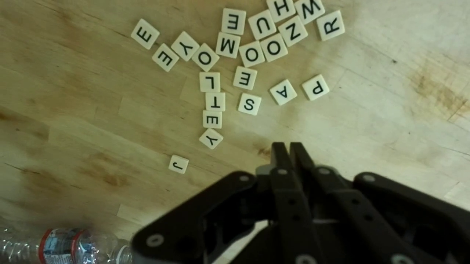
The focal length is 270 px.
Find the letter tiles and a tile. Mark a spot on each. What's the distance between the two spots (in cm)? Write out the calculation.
Letter tiles: pixel (244, 77), depth ≈ 24.2 cm
Tile: pixel (283, 91), depth ≈ 24.6 cm
Gap in the image plane ≈ 3.7 cm
Depth gap = 24.6 - 24.2 = 0.4 cm
Total distance = √(gap in the image plane² + depth gap²) = √(3.7² + 0.4²) = 3.7 cm
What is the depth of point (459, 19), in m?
0.210
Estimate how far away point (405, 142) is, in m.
0.262
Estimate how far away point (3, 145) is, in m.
0.308
